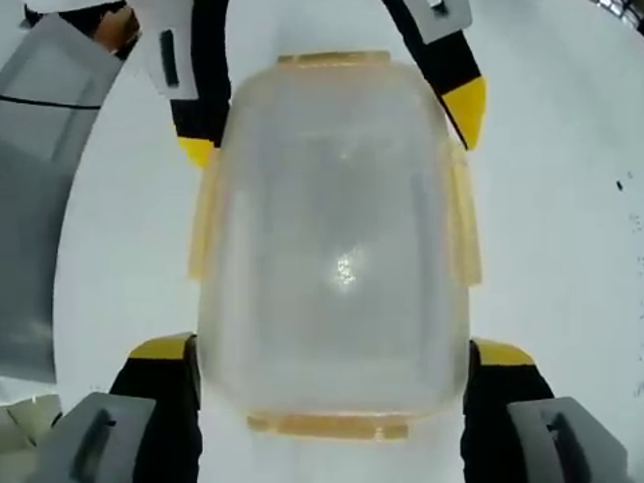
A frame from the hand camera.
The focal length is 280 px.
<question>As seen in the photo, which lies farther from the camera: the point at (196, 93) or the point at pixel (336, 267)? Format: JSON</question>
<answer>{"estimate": "point at pixel (336, 267)"}</answer>
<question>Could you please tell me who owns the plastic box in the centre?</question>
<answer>The photo can't show that.</answer>
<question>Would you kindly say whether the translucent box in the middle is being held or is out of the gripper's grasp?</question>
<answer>It appears to be held.</answer>
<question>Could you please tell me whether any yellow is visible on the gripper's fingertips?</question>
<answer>Yes, there is.</answer>
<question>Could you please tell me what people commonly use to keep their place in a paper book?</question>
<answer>A bookmark.</answer>
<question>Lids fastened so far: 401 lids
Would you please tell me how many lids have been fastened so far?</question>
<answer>401 lids</answer>
